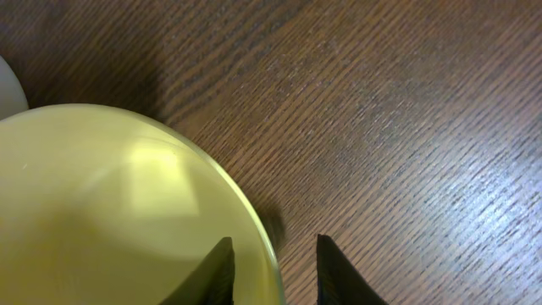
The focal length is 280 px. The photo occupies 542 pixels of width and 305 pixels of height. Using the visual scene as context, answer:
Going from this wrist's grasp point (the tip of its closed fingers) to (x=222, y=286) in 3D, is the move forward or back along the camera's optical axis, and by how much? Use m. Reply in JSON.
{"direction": "back", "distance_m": 0.020}

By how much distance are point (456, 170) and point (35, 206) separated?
174 mm

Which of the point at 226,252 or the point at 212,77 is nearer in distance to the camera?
the point at 226,252

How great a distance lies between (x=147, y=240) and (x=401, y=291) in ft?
0.375

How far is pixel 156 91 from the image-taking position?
0.410 ft

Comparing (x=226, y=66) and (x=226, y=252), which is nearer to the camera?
(x=226, y=252)

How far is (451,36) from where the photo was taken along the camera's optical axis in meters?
0.114

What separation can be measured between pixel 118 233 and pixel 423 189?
0.137m

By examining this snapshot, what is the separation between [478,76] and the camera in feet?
0.369

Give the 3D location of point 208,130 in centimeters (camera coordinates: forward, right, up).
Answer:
(12.3, -2.7, 1.0)

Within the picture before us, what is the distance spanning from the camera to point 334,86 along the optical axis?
0.386 ft

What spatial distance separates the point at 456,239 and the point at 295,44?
0.348 feet

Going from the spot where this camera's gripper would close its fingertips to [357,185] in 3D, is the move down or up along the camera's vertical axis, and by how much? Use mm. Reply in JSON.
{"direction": "up", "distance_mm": 20}

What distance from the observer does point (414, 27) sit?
0.115 m

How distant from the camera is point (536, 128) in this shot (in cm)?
11.0

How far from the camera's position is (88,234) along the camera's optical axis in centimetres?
12.4

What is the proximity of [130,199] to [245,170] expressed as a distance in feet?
0.180

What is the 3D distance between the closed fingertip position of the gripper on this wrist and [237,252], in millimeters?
27

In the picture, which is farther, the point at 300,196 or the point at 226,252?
the point at 300,196

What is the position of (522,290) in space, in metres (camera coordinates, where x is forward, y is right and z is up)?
(0.110, 0.102, -0.056)

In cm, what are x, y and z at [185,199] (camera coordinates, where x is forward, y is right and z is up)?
(12.4, -3.8, -2.2)

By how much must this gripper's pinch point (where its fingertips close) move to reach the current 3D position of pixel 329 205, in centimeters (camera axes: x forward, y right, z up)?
(2.3, 2.6, 1.2)

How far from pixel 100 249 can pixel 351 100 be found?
132mm

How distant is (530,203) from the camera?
4.33 inches

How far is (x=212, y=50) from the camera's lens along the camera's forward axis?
12.3cm
